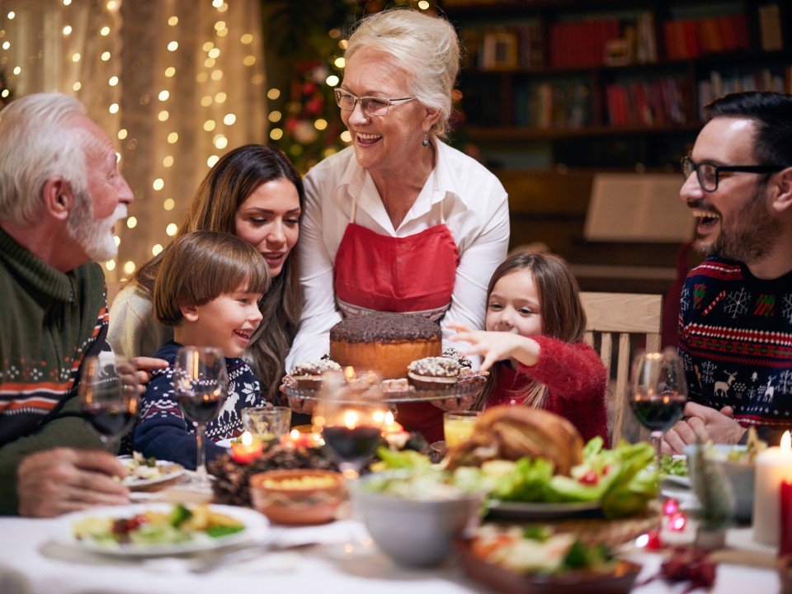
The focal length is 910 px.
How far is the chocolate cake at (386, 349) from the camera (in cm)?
234.4
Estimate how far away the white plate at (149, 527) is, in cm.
124.0
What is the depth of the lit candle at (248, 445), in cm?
159.2
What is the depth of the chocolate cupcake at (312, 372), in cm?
214.1
